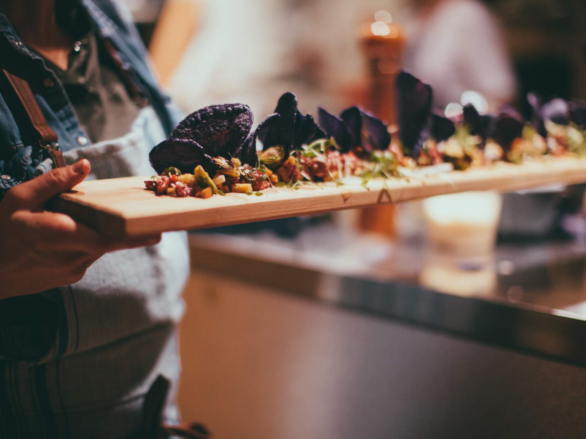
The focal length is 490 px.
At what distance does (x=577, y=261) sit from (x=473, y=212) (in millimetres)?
312

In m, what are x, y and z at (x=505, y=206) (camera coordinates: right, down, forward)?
(0.56, -0.03, 1.30)

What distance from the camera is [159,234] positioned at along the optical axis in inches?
20.2

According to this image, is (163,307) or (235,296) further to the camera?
(235,296)

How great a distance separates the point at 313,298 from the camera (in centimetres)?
118

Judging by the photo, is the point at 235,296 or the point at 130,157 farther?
the point at 235,296

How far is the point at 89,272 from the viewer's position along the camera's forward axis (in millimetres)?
716

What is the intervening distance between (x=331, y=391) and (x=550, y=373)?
1.56 ft

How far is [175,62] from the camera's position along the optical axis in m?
2.02

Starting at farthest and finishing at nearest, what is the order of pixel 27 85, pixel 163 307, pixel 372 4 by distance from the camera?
pixel 372 4 > pixel 163 307 > pixel 27 85

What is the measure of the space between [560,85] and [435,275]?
2.11 m

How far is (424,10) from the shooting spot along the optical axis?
2363 millimetres

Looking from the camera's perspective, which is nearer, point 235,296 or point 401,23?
point 235,296

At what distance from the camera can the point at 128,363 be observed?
81 cm

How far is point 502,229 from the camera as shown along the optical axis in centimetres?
134

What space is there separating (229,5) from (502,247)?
2.54 meters

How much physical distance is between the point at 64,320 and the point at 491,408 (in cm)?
75

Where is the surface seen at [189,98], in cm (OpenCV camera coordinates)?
(-47, -55, 223)

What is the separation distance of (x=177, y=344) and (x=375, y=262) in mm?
501

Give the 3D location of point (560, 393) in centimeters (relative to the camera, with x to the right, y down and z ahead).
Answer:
(45, 29, 84)

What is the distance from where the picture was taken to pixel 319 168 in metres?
0.70

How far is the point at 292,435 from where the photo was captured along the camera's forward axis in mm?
1203

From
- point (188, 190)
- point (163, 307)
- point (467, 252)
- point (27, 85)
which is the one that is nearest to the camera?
point (188, 190)
